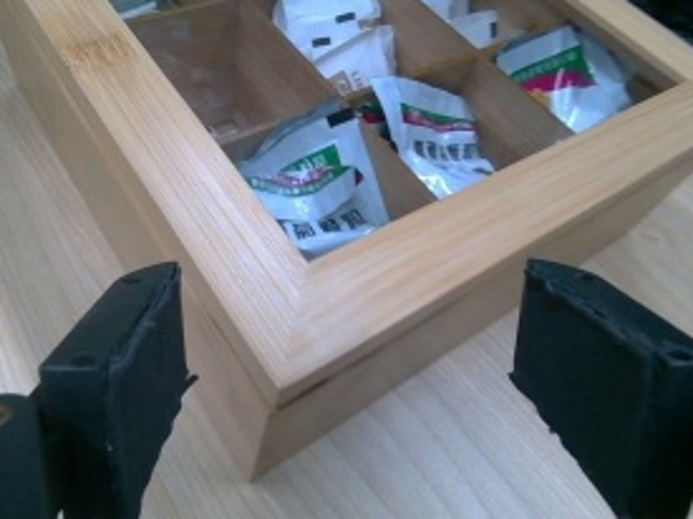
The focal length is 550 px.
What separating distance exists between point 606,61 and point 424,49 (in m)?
0.081

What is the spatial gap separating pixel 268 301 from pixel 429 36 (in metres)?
0.163

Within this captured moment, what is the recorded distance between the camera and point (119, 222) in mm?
188

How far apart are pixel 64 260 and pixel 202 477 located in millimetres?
105

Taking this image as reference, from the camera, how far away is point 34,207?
8.97 inches

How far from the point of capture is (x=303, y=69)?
0.658 ft

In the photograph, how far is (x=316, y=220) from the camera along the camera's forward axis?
0.176m

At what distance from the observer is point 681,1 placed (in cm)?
149.3

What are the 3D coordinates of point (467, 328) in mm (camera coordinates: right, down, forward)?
(46, 26, 213)

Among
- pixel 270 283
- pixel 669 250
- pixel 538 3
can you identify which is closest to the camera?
pixel 270 283

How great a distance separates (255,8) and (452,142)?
93 millimetres

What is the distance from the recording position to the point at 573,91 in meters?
0.249

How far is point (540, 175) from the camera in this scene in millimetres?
172

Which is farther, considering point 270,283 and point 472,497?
point 472,497

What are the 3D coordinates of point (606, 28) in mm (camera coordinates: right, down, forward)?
(113, -101, 248)

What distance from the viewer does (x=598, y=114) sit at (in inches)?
9.60

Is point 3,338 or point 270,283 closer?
point 270,283

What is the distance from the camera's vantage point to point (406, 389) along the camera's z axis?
0.219m

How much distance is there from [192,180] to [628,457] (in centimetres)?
11.1

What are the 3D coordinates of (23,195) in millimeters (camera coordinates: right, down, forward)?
(-142, -28, 231)

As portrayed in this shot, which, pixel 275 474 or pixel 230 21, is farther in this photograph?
pixel 230 21

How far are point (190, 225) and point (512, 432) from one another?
15.4cm

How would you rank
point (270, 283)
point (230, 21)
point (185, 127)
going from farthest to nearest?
point (230, 21)
point (185, 127)
point (270, 283)
